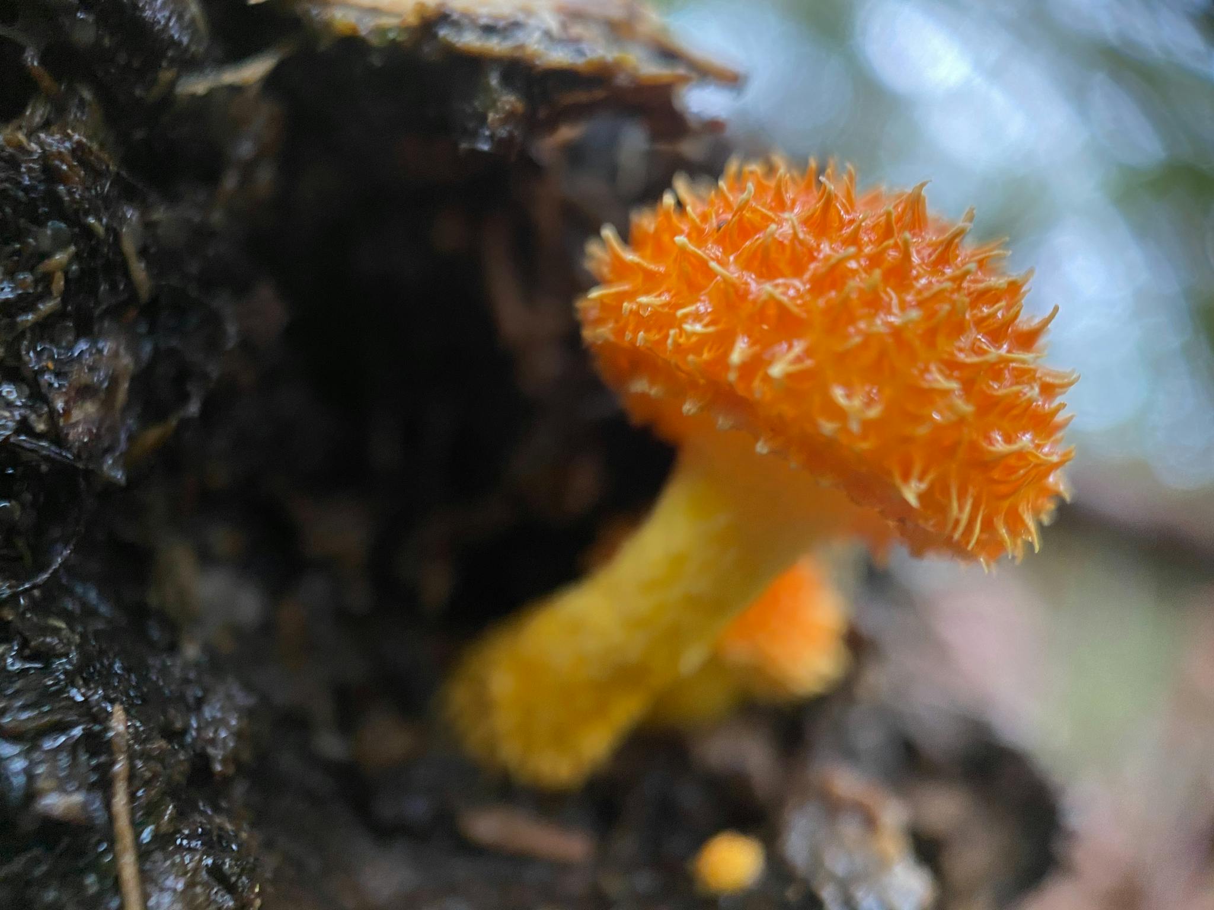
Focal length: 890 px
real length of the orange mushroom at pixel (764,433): 3 cm
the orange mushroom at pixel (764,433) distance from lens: 4 cm
